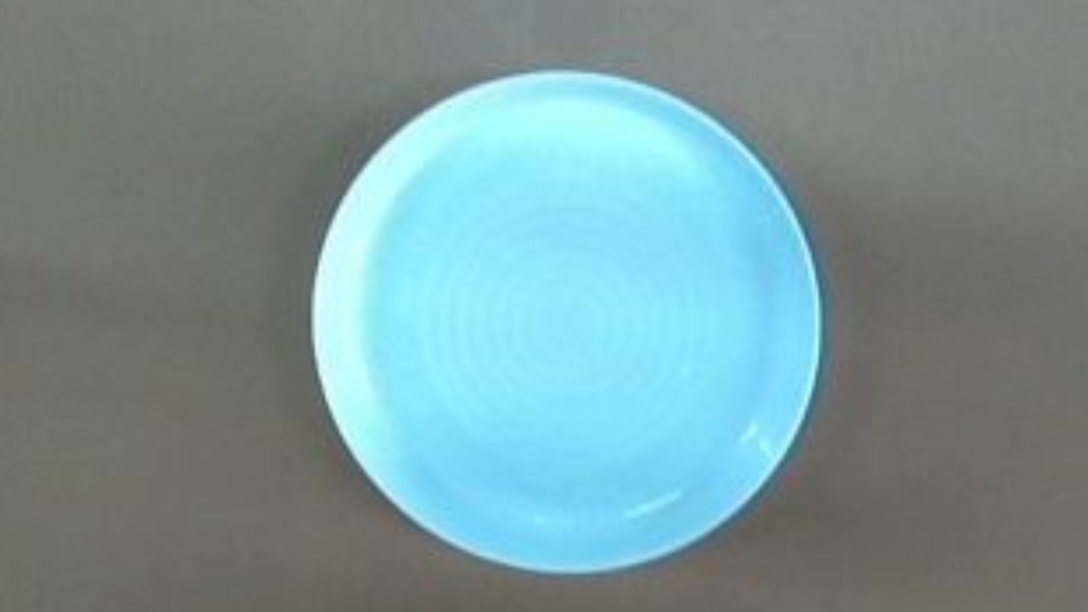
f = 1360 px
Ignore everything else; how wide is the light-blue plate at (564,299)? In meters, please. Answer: 0.185 meters
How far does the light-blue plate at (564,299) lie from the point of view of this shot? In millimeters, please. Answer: 505 millimeters
